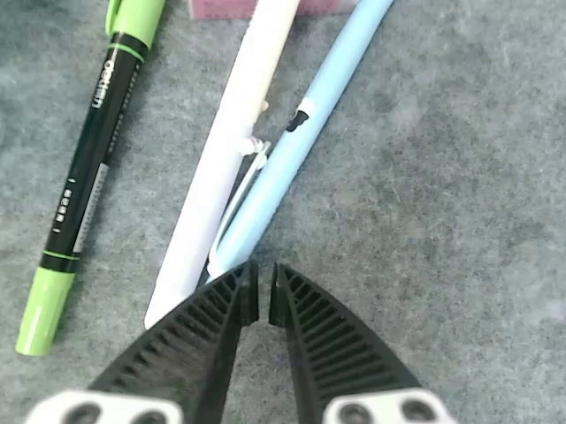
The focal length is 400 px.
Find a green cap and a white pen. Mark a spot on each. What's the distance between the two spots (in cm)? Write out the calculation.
Green cap: pixel (51, 284), depth ≈ 11.7 cm
White pen: pixel (231, 141), depth ≈ 11.9 cm
Gap in the image plane ≈ 6.7 cm
Depth gap = 11.9 - 11.7 = 0.2 cm
Distance = √(gap in the image plane² + depth gap²) = √(6.7² + 0.2²) = 6.7 cm
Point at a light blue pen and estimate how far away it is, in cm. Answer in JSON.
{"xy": [234, 243], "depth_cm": 12.5}
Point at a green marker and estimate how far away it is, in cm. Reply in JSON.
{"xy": [133, 19], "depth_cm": 12.3}
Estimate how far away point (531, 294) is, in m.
0.148
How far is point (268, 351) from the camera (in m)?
0.131
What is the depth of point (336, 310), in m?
0.102
